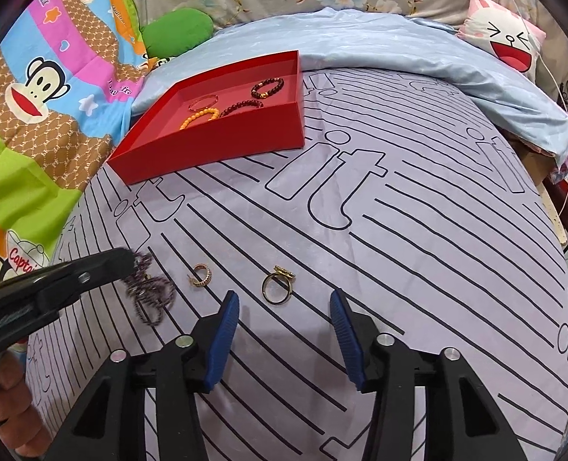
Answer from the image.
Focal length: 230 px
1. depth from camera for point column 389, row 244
roughly 14.6 cm
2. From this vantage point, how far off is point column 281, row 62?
roughly 32.7 cm
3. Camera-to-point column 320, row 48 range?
roughly 33.6 cm
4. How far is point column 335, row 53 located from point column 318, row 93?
roughly 12.6 cm
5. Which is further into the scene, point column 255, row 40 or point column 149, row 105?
point column 255, row 40
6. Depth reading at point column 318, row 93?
roughly 28.3 cm
